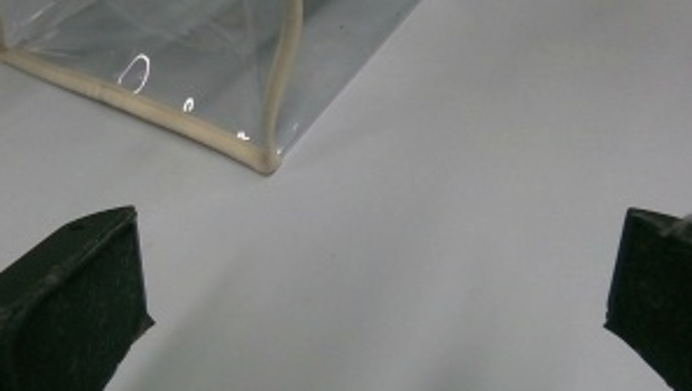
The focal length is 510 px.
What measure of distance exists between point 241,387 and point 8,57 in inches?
10.13

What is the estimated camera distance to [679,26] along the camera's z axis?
332 millimetres

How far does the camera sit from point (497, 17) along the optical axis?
1.100 ft

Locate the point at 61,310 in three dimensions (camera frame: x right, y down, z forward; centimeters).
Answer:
(-3.6, 1.5, 6.3)

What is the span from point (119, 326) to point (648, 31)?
36.3 centimetres

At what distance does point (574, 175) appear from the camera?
250mm

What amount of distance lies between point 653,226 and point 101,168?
242 millimetres

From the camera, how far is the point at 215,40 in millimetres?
316

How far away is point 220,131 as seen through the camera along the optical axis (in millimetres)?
262

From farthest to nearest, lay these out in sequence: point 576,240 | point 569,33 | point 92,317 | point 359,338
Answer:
point 569,33 → point 576,240 → point 359,338 → point 92,317

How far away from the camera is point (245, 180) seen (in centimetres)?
24.5

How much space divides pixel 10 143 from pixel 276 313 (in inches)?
6.93

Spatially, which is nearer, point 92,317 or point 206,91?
point 92,317

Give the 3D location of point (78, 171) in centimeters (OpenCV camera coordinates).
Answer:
(-13.5, -1.2, 24.8)

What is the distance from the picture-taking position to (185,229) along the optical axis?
0.744 ft

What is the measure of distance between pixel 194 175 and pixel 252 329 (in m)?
0.088

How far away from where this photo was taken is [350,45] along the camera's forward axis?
0.314m

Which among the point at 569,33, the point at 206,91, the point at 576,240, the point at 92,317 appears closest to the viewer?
the point at 92,317

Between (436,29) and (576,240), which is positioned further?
(436,29)

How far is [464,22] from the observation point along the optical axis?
33.2cm

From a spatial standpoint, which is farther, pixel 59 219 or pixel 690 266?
pixel 59 219

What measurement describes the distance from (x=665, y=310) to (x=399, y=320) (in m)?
0.131

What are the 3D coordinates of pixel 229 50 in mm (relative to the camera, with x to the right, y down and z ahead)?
(-72, -90, 310)
